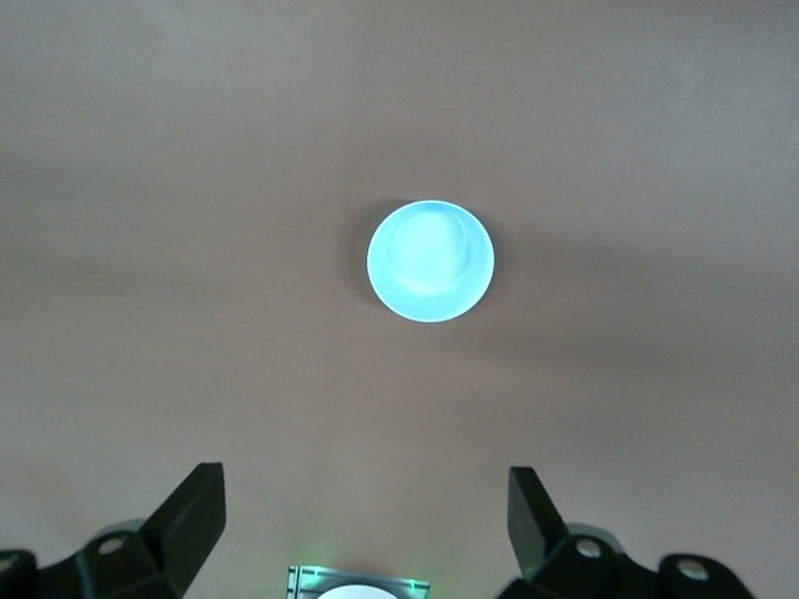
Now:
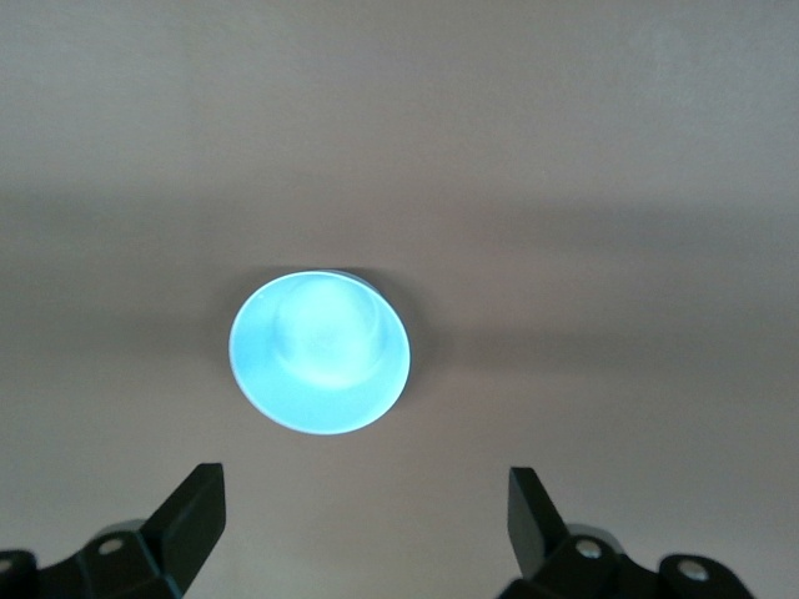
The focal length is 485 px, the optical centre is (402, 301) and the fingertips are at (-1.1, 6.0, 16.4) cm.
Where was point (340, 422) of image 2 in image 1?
[424, 316]
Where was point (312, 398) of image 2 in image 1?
[408, 298]
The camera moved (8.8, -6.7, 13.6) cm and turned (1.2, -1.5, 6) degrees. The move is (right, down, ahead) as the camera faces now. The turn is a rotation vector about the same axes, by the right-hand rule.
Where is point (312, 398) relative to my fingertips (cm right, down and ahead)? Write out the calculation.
In image 1: (408, 298)
Lens distortion: small
Without the rotation = (408, 298) rotated by (-1.2, 1.5, -6) degrees = (421, 307)
Disparity in x = 421 - 312 = 109 px
Pixels from centre = 421 - 402 = 19 px
Depth = (focal length × move right - pixels from centre × move ahead) / disparity = (485 × 8.8 - 19 × 13.6) / 109 = (4268 - 258.4) / 109 = 4009.6 / 109 = 36.8 cm
Right of the camera = (x - centre x) × depth / focal length = (312 - 402) × 36.8 / 485 = -6.8 cm
Down from the camera = (y - centre y) × depth / focal length = (398 - 301) × 36.8 / 485 = 7.4 cm
From the fingertips = (right, down, depth) - fingertips = (-6.8, 7.4, 36.8) - (-1.1, 6.0, 16.4) = (-5.7, 1.4, 20.4) cm
Between the fingers? no
